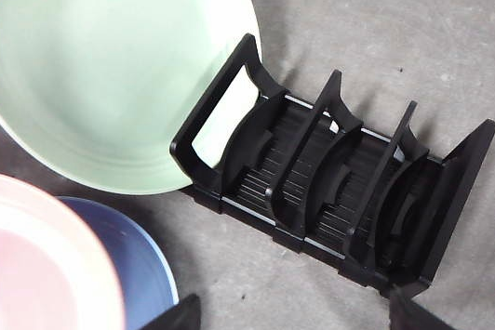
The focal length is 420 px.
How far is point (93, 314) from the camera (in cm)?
27.8
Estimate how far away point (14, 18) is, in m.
0.235
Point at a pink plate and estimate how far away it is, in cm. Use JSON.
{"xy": [55, 313], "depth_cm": 28.9}
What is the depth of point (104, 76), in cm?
28.0
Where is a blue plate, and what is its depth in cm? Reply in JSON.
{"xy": [141, 265], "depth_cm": 30.8}
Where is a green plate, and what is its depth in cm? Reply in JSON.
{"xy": [102, 68], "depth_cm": 27.9}
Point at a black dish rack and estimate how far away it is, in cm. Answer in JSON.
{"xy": [395, 191], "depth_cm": 31.1}
